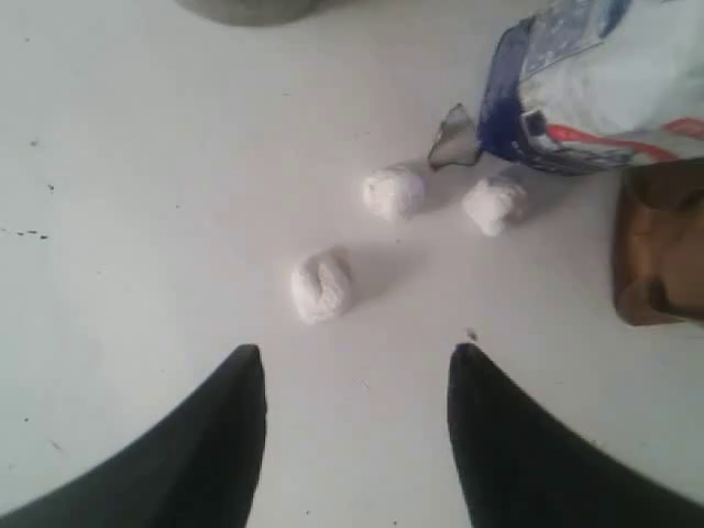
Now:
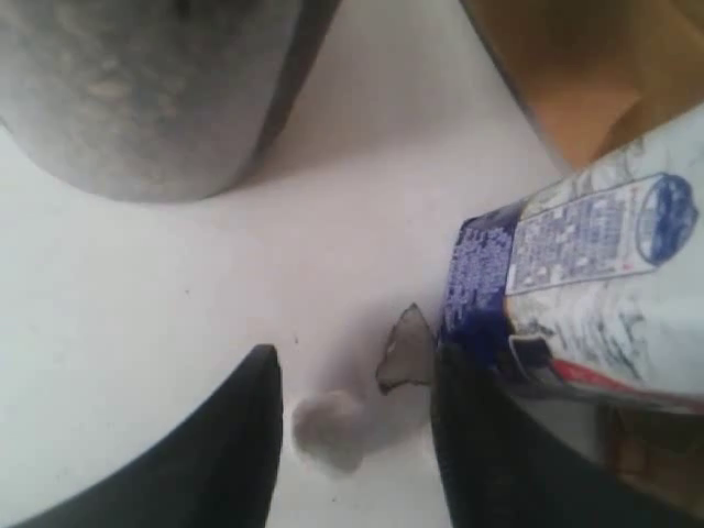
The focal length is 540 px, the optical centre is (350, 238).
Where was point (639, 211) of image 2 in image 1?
[602, 2]
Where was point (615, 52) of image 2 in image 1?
out of view
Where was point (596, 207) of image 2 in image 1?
[578, 1]
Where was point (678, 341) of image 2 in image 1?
[609, 91]
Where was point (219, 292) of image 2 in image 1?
[308, 100]
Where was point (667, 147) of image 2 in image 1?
out of view
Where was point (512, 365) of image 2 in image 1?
[523, 137]
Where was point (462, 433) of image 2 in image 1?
on the gripper
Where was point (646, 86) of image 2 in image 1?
out of view
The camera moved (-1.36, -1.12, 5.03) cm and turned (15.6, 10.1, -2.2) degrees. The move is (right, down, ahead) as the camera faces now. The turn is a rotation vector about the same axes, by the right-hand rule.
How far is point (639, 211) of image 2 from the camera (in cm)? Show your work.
Same point in image 1: (602, 2)
Lens distortion: small
With the camera's turn undone = (602, 2) rotated by (-15.6, -10.1, 2.2) degrees = (485, 178)
Shift in x = 485 − 639 = -154 px
Pixels from centre = 485 − 350 = 135 px
Depth = (focal length × move right − pixels from centre × move ahead) ÷ shift = (540 × (-1.36) − 135 × 5.03) ÷ (-154) = (-734.4 − 679.05) ÷ (-154) = -1413.45 ÷ (-154) = 9.2 cm
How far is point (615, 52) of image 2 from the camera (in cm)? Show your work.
Same point in image 1: out of view, so can't triangulate
Depth by eye ≈ 13.0 cm
